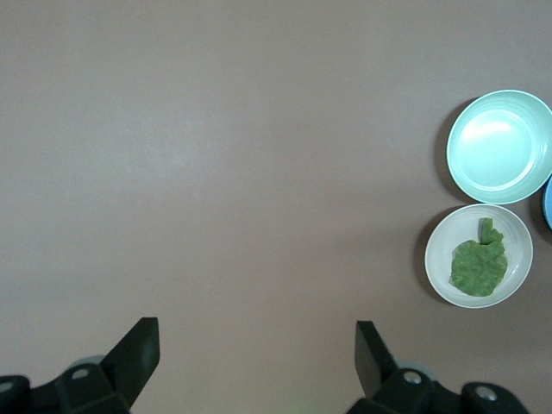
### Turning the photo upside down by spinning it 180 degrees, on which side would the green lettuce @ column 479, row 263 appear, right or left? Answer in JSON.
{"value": "left"}

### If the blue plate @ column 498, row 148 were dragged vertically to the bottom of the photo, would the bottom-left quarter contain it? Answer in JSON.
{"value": "no"}

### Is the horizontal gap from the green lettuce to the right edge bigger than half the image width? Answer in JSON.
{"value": "no"}

